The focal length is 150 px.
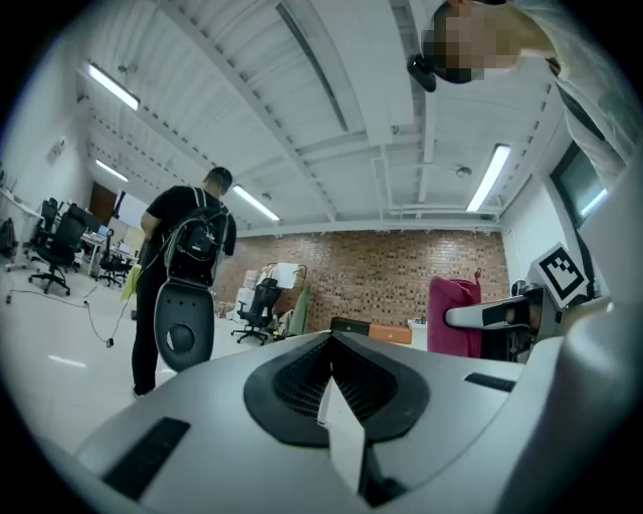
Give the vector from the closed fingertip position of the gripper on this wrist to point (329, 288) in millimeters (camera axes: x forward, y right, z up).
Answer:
(2845, 14, -549)

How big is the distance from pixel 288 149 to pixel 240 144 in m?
0.876

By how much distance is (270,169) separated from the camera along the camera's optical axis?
241.1 cm

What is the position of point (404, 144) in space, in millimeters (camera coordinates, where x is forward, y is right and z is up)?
(1596, 999, 1498)

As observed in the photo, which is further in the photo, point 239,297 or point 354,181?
point 239,297

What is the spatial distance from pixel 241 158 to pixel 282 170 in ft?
2.574

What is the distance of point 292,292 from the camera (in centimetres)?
323.7

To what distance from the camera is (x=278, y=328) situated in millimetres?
2396

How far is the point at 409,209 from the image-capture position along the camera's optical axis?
2419 millimetres

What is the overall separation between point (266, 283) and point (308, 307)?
1023mm

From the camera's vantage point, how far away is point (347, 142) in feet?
5.747

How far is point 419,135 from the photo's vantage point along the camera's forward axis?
1.406 m

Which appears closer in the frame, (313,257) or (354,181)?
(354,181)

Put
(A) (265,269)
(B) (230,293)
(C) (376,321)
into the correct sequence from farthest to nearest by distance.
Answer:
(B) (230,293) > (A) (265,269) > (C) (376,321)

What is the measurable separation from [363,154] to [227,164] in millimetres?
2472

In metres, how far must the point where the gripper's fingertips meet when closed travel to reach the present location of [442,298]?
0.182

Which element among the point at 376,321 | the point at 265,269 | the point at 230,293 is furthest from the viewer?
the point at 230,293

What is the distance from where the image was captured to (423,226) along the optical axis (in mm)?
2544

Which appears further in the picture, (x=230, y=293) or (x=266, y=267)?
(x=230, y=293)

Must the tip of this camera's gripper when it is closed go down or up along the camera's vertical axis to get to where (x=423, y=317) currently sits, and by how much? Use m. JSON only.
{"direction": "down", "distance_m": 0.915}

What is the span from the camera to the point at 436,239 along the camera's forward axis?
2.451m

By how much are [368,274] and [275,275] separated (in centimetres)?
181.8

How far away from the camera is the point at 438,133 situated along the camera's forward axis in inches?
50.68

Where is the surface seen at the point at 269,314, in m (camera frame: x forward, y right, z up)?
(2.424, -0.994, -0.971)

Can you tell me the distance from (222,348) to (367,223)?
3366mm

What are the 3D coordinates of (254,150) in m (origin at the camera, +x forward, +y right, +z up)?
(2.024, -1.186, 1.755)

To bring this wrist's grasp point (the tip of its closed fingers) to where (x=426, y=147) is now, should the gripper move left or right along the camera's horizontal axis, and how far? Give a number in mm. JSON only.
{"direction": "right", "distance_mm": 1168}
